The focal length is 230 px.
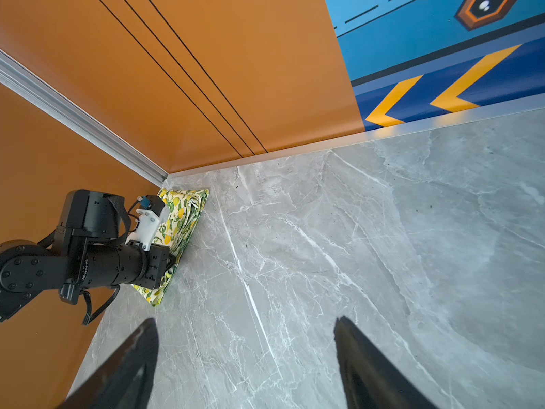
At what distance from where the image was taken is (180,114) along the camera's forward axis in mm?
478

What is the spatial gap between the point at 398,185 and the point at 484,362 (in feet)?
0.595

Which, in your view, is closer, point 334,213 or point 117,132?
point 334,213

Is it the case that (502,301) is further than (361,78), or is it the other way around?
(361,78)

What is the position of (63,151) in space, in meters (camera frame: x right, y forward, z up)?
(-0.532, 0.521, 0.125)

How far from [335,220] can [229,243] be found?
0.646ft

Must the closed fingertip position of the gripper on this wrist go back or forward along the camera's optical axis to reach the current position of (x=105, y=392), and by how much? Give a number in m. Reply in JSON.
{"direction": "back", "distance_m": 0.038}

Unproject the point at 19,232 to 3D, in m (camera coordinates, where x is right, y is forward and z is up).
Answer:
(-0.564, 0.449, -0.059)

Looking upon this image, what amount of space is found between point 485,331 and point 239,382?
0.884 ft

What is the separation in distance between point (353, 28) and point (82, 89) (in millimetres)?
563

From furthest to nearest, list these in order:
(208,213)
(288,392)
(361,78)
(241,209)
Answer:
(208,213)
(241,209)
(361,78)
(288,392)

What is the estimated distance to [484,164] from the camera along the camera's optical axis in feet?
0.943

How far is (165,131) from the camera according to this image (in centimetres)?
54.3

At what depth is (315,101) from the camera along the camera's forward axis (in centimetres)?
39.0

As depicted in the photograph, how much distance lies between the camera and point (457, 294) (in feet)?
0.814

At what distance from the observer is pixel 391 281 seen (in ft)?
0.912

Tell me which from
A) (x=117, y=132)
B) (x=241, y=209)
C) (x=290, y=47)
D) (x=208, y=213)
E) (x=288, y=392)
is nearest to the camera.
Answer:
(x=288, y=392)

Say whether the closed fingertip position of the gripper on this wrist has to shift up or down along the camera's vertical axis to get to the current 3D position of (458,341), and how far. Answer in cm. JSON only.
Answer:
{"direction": "down", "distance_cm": 6.7}

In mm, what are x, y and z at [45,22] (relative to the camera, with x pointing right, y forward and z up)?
(-392, 345, 293)

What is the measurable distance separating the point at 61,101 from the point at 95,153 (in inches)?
5.27

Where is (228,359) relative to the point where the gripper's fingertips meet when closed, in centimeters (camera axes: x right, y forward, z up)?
(-5.4, 23.3, -15.9)

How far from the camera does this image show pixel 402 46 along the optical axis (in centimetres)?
29.9

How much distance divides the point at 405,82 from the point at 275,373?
0.399m

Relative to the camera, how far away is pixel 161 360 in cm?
38.5

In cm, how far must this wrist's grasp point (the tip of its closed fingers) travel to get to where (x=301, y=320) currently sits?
23.2

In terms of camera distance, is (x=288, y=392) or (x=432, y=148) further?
(x=432, y=148)

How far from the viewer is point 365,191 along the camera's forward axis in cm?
34.3
